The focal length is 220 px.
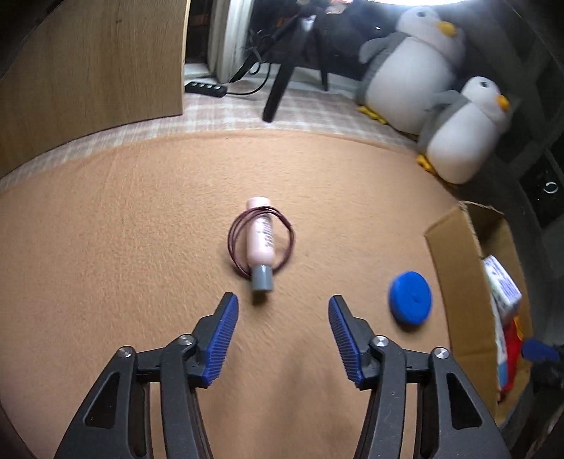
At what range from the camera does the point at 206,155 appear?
200mm

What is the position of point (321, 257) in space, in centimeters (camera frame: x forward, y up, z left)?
(17.7, -1.4, -3.2)

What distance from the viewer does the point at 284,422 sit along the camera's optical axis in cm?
11.5

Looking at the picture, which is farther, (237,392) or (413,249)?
(413,249)

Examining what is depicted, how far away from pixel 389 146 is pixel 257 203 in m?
0.251

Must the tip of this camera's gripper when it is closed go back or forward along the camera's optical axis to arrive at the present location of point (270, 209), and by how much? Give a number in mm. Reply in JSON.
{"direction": "forward", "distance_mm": 31}

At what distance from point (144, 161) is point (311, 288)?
0.205m

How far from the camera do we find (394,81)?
253mm

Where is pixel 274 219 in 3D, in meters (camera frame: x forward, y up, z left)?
(0.184, 0.018, 0.007)

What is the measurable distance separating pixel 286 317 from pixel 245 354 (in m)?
0.040

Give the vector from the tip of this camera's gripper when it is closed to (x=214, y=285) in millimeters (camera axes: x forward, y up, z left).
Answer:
(19, 3, 49)

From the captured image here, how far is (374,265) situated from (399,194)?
11.5 centimetres

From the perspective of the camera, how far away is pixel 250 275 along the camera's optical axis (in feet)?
0.518

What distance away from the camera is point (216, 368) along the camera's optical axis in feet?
0.244

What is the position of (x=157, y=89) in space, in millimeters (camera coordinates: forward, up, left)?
(186, 186, 155)

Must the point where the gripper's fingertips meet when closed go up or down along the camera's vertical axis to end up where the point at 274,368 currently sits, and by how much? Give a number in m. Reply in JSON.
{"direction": "down", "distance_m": 0.053}

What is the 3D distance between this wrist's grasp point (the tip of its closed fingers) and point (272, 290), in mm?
15

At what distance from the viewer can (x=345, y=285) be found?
171 millimetres

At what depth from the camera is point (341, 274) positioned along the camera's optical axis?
0.572ft

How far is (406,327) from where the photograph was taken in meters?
0.165

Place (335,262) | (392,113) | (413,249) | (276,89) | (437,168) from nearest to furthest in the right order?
(335,262), (413,249), (276,89), (437,168), (392,113)

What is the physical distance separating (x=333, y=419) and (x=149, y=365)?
0.137 metres

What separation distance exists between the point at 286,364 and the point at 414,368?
0.095 metres

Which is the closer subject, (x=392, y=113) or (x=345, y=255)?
(x=345, y=255)

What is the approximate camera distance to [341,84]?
34.8 cm

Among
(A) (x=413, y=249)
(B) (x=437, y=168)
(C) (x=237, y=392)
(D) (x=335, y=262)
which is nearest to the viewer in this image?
(C) (x=237, y=392)

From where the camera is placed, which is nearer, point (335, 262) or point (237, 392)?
point (237, 392)
